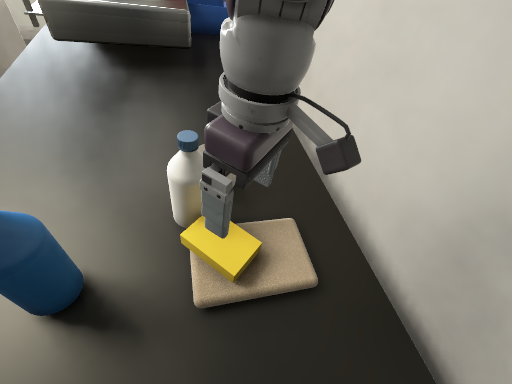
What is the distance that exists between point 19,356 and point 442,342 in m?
0.634

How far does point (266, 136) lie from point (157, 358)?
0.352 metres

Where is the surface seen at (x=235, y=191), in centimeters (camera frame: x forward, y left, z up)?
(60.3, 4.8, 0.1)

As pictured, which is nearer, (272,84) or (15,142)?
(272,84)

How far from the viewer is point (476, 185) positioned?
360mm

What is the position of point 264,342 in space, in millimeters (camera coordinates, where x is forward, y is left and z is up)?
(400, -13, -233)

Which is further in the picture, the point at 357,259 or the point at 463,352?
the point at 357,259

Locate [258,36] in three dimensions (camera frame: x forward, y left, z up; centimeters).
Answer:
(16.0, -0.2, 9.7)

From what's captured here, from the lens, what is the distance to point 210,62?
106.4 cm

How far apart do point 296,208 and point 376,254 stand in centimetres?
19.9

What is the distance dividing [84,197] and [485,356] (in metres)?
0.734

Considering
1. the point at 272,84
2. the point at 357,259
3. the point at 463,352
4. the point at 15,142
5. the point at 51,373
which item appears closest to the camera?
the point at 272,84

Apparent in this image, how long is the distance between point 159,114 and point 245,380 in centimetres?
69.4

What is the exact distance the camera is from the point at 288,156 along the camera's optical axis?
0.720 metres

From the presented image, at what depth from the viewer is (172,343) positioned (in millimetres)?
381

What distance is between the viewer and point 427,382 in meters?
0.395

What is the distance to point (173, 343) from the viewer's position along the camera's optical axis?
381 mm

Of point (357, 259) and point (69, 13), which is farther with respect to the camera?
point (69, 13)

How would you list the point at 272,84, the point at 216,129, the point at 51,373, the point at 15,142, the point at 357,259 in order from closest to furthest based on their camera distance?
the point at 272,84 → the point at 216,129 → the point at 51,373 → the point at 357,259 → the point at 15,142

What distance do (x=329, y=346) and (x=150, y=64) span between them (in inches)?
41.54

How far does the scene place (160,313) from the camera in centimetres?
40.6

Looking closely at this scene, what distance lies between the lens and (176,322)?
400 mm

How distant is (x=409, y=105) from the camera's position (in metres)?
0.453
